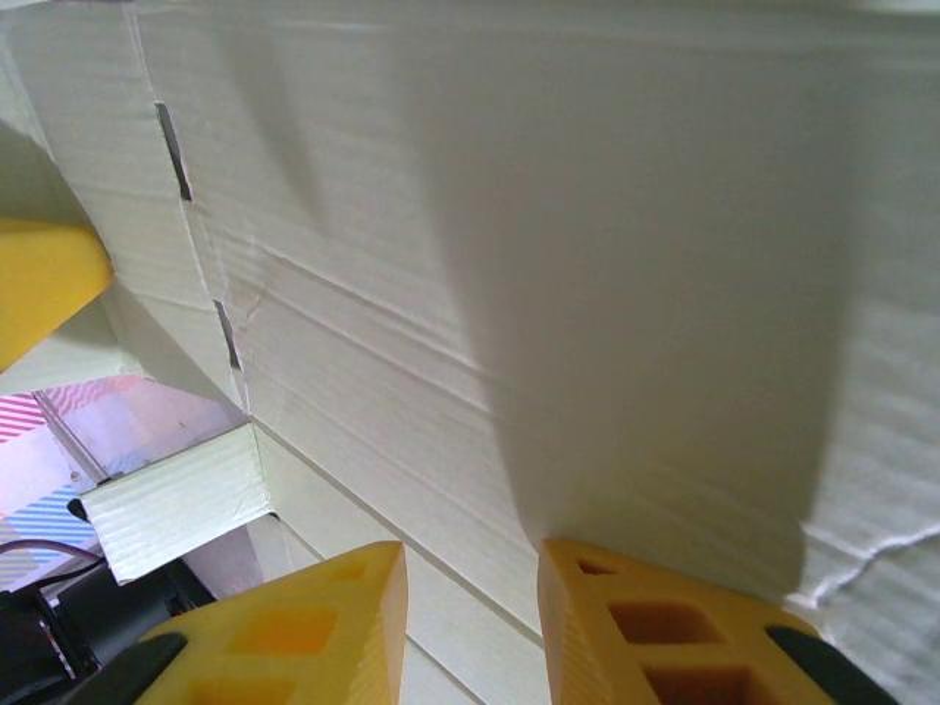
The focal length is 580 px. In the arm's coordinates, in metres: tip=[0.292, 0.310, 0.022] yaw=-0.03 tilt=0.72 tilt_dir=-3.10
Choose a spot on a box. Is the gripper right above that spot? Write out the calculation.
Box: at (523, 272)
Spot straight below the gripper: (510, 536)
Gap right in the image ≈ 0.004 m
Gap up in the image ≈ 0.049 m
Image right, in the arm's axes = (cos(yaw), sin(yaw)) = (cos(-0.03), sin(-0.03)) = (1.000, -0.030)
Image up, in the arm's axes = (-sin(yaw), cos(yaw)) = (0.030, 1.000)
Move = gap right · image right + gap up · image up = 0.004 · (1.000, -0.030) + 0.049 · (0.030, 1.000) = (0.005, 0.049) m
Target = tip + move = (0.292, 0.310) + (0.005, 0.049) = (0.297, 0.359) m
Length of the move = √(0.005² + 0.049²) = 0.049 m
Lined up (within 0.02 m)? 0.049 ≥ 0.02, so no
